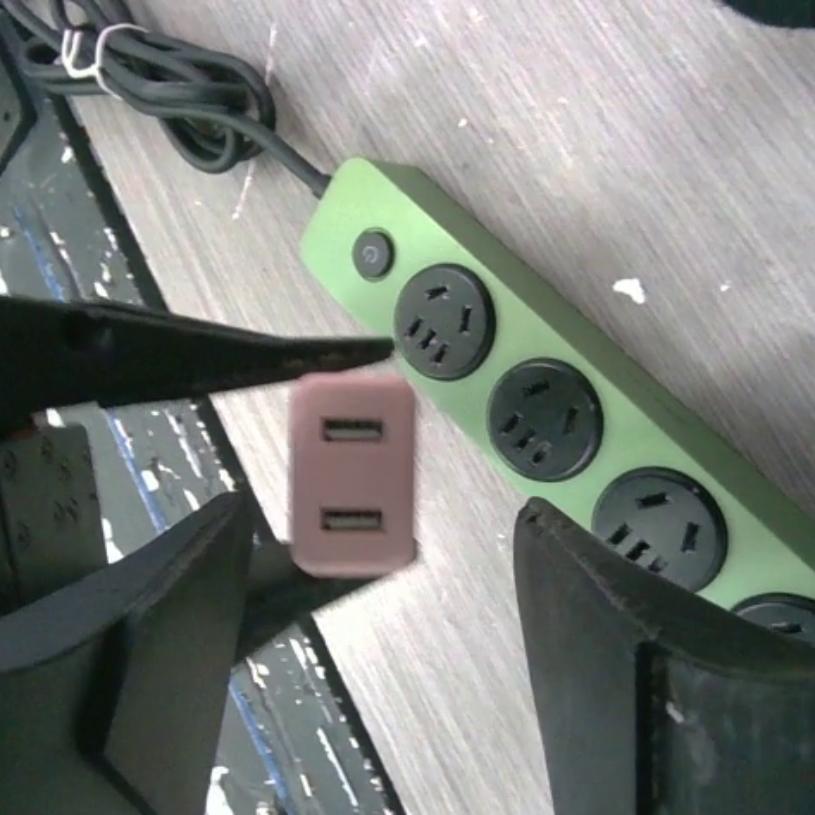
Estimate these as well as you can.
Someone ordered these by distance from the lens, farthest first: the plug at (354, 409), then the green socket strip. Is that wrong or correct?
wrong
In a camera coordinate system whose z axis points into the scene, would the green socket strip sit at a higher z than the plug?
yes
